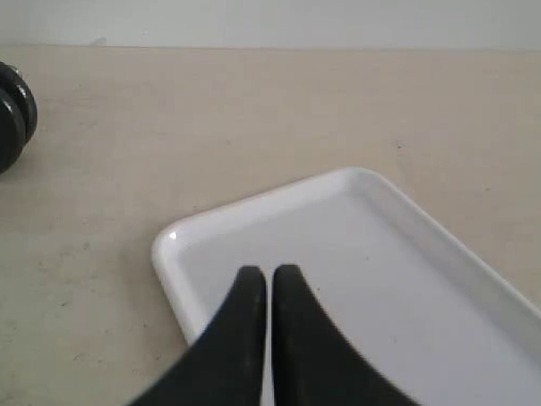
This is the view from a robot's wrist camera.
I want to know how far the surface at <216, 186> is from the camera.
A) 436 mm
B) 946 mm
A)
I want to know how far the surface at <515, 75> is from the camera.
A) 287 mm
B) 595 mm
B)
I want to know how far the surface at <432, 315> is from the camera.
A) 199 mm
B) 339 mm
B)
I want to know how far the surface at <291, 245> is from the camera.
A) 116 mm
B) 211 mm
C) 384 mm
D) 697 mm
C)
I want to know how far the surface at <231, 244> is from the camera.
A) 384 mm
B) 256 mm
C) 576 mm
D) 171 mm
A)
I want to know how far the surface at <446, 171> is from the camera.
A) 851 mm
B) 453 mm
B)
